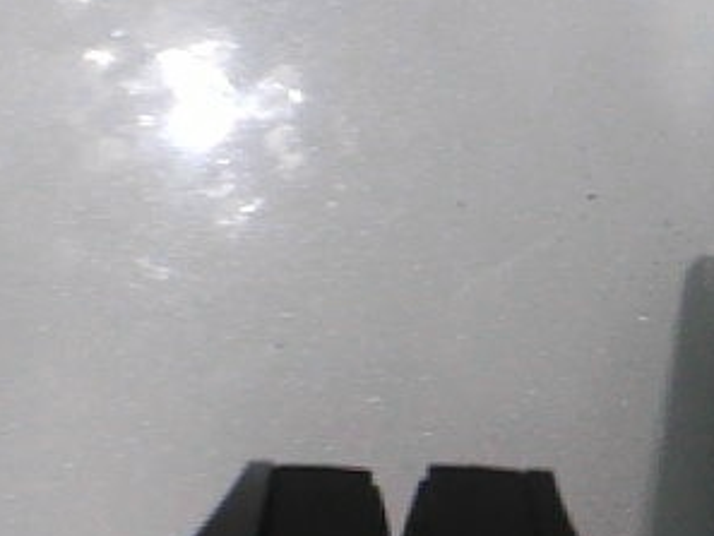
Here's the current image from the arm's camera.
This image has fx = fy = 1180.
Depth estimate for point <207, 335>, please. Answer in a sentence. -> Measured from the camera, point <207, 335> is 13.7 in away.
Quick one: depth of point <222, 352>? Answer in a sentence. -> Measured from the camera, point <222, 352> is 13.6 in away.
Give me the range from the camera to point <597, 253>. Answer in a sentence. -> The camera is separated from point <597, 253> by 14.9 in.
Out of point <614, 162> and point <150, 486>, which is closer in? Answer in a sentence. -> Depth-wise, of point <614, 162> and point <150, 486>, the nearer is point <150, 486>.
